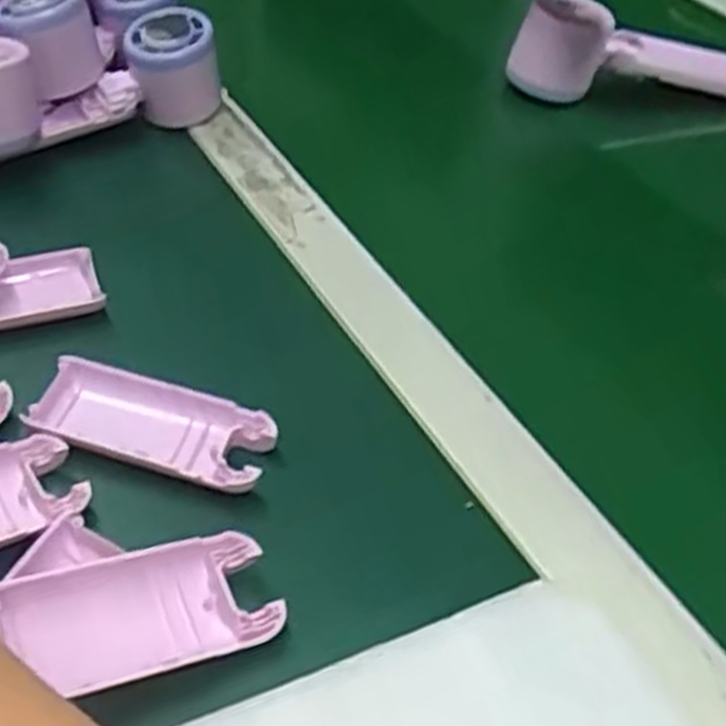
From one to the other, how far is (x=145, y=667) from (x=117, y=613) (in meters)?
0.021

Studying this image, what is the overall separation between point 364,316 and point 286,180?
0.113 m

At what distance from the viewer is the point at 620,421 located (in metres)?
0.858

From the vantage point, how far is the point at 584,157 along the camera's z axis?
760 mm

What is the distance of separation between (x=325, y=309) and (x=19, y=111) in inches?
8.34

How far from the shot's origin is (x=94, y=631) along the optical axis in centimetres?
33.7

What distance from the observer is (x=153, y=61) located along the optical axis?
58.8cm

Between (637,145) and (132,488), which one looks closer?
(132,488)

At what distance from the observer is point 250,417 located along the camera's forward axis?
43.2 centimetres

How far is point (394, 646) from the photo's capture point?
367mm

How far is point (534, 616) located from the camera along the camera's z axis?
386mm

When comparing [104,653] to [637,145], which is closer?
[104,653]

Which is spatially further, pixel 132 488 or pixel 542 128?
pixel 542 128

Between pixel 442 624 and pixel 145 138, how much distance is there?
1.128 feet

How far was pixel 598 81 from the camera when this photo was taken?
69.9 centimetres

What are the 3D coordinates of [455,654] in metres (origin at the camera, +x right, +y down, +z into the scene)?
(0.030, 0.103, 0.371)

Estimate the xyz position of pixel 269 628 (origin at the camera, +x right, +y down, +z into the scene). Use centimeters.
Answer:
(-3.5, 9.6, 37.0)

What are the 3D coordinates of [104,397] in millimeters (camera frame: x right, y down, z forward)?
(-118, 16, 444)

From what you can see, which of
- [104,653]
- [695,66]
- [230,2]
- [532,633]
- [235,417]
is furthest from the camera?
[230,2]

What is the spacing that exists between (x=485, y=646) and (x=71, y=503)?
165 mm

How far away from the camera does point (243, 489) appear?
0.415 meters

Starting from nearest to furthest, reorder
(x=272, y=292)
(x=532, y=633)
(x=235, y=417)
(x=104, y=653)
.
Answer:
(x=104, y=653), (x=532, y=633), (x=235, y=417), (x=272, y=292)

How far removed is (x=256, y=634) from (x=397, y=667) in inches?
2.00
